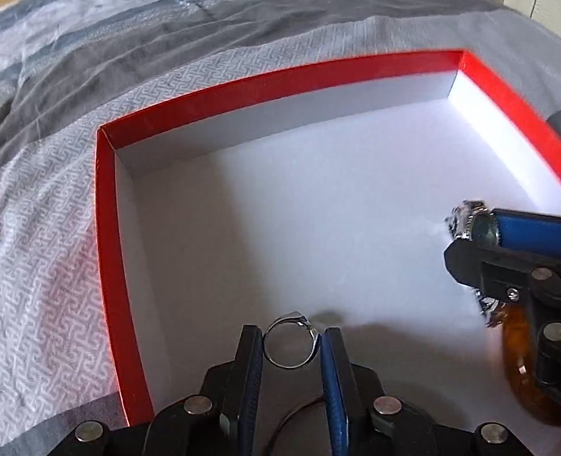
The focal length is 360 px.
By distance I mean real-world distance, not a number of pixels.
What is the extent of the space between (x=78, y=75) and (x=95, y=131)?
111 mm

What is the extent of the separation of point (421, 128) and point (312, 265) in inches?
4.25

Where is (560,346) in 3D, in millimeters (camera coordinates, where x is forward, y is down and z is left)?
(60, 26, -65)

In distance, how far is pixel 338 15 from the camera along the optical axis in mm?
294

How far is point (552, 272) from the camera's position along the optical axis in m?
0.085

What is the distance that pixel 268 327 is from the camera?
0.409ft

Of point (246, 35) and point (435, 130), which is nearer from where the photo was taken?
point (435, 130)

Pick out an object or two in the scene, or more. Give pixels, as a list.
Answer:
- silver ring (290, 341)
- amber bangle (520, 367)

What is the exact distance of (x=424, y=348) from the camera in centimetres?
12.0

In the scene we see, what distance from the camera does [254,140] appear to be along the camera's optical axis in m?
0.175

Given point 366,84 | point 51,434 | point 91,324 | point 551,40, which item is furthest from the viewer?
point 551,40

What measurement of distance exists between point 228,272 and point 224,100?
7.7 centimetres

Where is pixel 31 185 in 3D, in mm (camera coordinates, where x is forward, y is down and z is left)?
(174, -27, 148)

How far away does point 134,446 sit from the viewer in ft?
0.215

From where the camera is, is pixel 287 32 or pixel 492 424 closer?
pixel 492 424

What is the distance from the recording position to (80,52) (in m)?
0.287

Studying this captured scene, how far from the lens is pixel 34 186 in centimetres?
17.3

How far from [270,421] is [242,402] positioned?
0.036m
